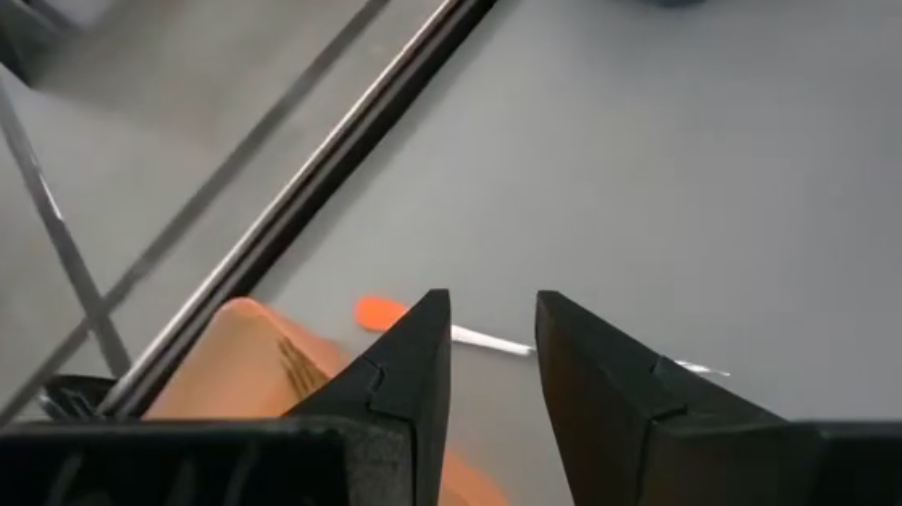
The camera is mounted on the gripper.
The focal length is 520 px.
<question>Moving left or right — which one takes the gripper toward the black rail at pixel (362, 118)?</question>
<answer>left</answer>
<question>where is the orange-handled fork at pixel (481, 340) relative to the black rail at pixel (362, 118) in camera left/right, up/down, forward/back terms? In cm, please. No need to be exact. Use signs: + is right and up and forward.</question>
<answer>[8, -14, -7]</answer>
